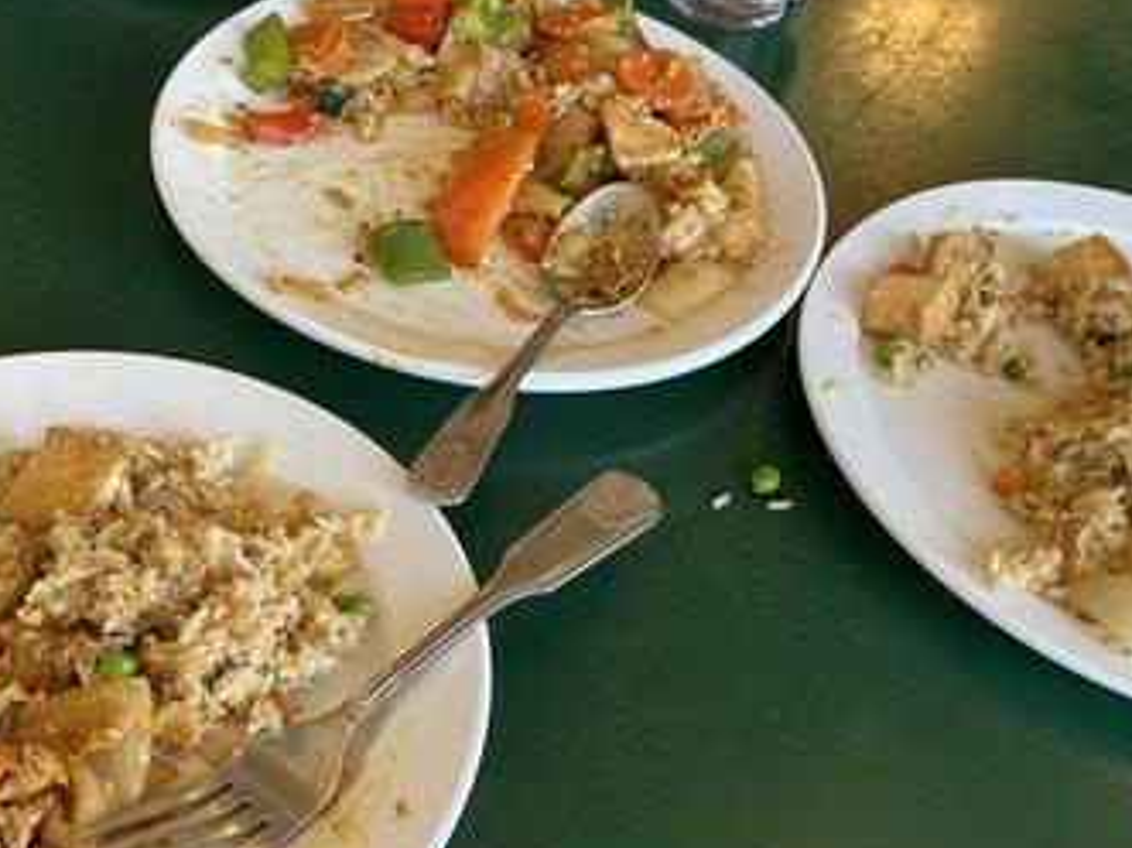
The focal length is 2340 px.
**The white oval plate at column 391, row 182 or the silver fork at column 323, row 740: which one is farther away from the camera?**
white oval plate

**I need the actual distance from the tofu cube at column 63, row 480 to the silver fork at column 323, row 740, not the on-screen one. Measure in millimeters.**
124

